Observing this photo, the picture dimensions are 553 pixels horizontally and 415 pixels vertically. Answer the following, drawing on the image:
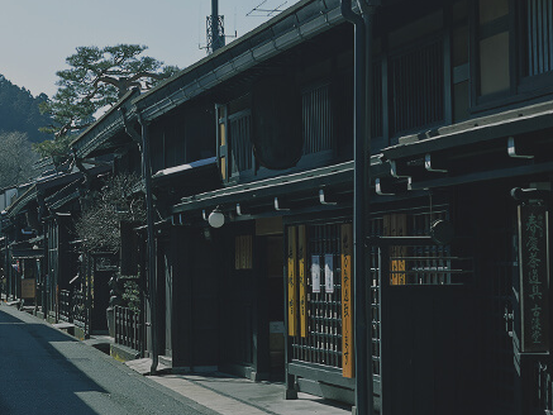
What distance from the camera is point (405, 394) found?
451 inches

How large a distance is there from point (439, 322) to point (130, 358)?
49.3 feet

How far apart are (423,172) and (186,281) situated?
1151 centimetres

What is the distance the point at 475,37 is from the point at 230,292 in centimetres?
1179

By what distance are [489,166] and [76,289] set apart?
28243 mm

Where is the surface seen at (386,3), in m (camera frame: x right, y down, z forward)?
(1.57, -2.92, 13.44)

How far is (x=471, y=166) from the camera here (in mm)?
11268

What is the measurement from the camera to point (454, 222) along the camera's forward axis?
40.6 feet

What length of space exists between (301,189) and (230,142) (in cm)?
623

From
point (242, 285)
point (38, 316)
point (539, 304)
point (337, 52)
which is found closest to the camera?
point (539, 304)

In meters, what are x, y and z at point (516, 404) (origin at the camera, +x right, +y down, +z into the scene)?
(2.88, 2.36, 11.31)

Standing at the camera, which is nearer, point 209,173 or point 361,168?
point 361,168

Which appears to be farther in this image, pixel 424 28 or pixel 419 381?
pixel 424 28

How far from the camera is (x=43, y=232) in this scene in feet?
147

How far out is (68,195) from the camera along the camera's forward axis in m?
37.2

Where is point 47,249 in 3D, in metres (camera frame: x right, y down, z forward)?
(-10.65, 1.97, 43.33)

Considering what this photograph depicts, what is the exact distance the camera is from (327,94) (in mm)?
16652

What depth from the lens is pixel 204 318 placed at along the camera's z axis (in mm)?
22466

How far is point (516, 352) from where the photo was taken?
1129cm

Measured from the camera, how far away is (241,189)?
1913 centimetres

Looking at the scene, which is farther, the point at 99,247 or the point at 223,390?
the point at 99,247

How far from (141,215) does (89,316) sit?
816 centimetres

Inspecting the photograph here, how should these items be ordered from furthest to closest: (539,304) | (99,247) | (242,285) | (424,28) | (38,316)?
1. (38,316)
2. (99,247)
3. (242,285)
4. (424,28)
5. (539,304)
